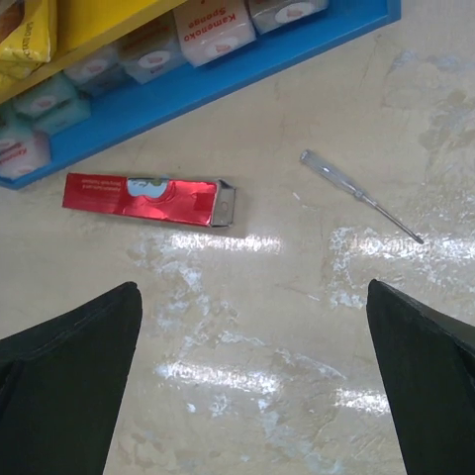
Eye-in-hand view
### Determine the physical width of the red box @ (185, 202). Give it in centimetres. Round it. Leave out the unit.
4

